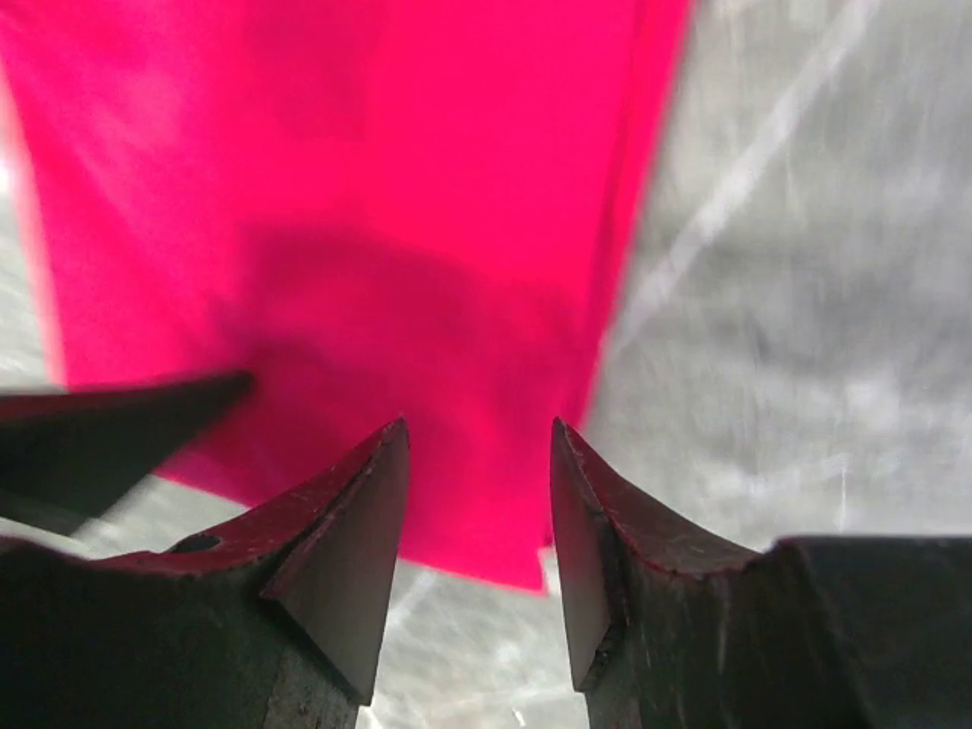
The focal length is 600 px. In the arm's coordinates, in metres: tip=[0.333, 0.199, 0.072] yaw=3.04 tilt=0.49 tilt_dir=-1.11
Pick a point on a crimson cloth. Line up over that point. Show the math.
Crimson cloth: pixel (366, 204)
Going straight down, the gripper lands at: (527, 348)
Error right in the picture ≈ -0.053 m
Error up in the picture ≈ 0.044 m
Picture right, in the arm's axes = (cos(yaw), sin(yaw)) = (cos(3.04), sin(3.04)) = (-0.995, 0.101)
Picture up, in the arm's axes = (-sin(yaw), cos(yaw)) = (-0.101, -0.995)
Move = error right × picture right + error up × picture up = -0.053 × (-0.995, 0.101) + 0.044 × (-0.101, -0.995) = (0.048, -0.049) m
Target = tip + move = (0.333, 0.199) + (0.048, -0.049) = (0.381, 0.150) m
Length of the move = √(0.048² + (-0.049)²) = 0.069 m
Lined up before moving (within 0.02 m)? 0.069 ≥ 0.02, so no
